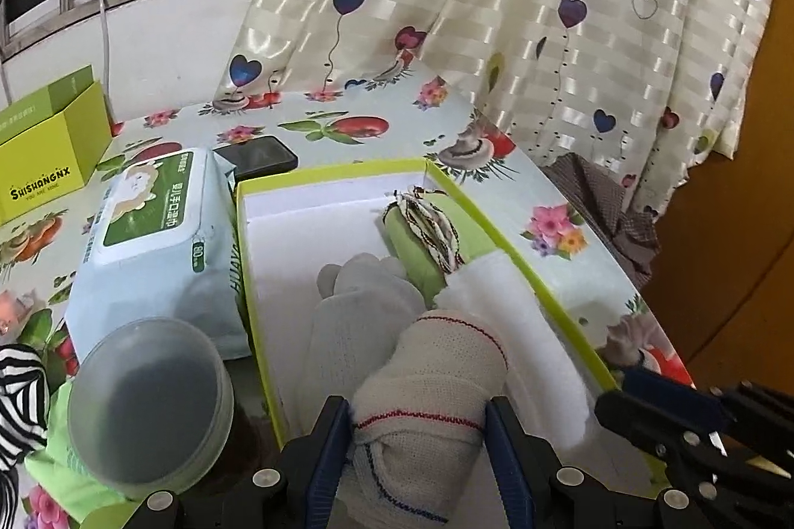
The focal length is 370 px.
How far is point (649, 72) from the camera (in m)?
0.465
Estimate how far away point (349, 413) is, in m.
0.113
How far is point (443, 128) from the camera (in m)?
0.375
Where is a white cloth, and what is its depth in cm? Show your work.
Pixel: (418, 412)
Endpoints: (352, 398), (481, 444)
Apparent size = sqrt((481 - 352)^2 + (444 - 398)^2) = 137 px
Physical size ≈ 4.2 cm
Distance = focal length * physical size / apparent size = 370 * 4.2 / 137 = 11.3 cm
